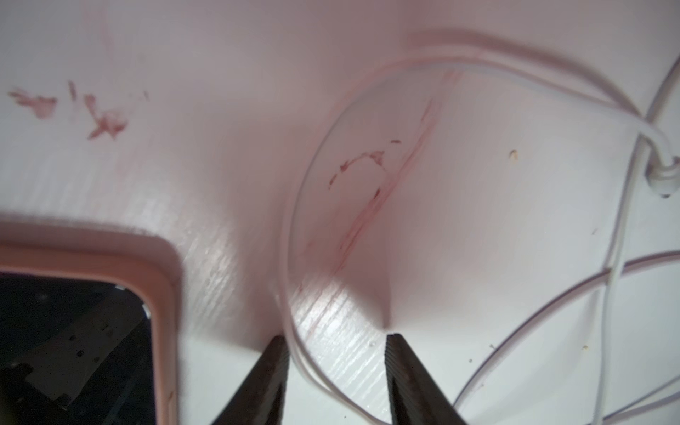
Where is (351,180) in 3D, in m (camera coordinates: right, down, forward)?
(0.005, -0.010, 0.082)

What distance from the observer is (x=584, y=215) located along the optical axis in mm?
103

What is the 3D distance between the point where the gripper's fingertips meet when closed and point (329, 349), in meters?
0.009

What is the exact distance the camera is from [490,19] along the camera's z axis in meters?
0.073

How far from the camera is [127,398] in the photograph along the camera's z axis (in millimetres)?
82

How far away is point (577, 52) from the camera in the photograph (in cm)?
8.1

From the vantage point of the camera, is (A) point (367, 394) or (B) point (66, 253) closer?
(B) point (66, 253)

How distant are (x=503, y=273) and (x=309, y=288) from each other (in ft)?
0.281

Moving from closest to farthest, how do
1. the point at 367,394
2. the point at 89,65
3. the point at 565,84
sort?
1. the point at 89,65
2. the point at 565,84
3. the point at 367,394

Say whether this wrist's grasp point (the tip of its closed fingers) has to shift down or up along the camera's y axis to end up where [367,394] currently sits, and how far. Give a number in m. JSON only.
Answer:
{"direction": "down", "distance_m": 0.033}

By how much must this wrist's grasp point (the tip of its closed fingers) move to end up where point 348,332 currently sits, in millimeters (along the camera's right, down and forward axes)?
(4, -2, 6)

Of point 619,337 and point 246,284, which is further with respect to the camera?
point 619,337

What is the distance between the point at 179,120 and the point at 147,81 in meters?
0.011

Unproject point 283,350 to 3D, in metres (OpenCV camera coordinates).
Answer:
(-0.020, 0.048, 0.088)

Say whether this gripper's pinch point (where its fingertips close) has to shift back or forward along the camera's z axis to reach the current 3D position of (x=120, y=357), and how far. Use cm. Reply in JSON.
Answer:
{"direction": "back", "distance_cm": 1.8}

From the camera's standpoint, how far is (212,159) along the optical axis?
0.239 feet

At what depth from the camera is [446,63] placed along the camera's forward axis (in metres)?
0.075

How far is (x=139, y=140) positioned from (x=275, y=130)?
0.039m

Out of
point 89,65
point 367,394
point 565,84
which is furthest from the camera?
point 367,394

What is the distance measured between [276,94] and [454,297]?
103 mm

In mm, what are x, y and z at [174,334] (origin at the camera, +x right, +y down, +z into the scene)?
(-58, 41, 85)

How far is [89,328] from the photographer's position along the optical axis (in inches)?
2.87

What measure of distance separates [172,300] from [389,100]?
0.308ft

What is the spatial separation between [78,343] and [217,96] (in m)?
0.084

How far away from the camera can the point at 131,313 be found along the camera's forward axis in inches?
2.87

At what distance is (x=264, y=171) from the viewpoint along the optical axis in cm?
7.6
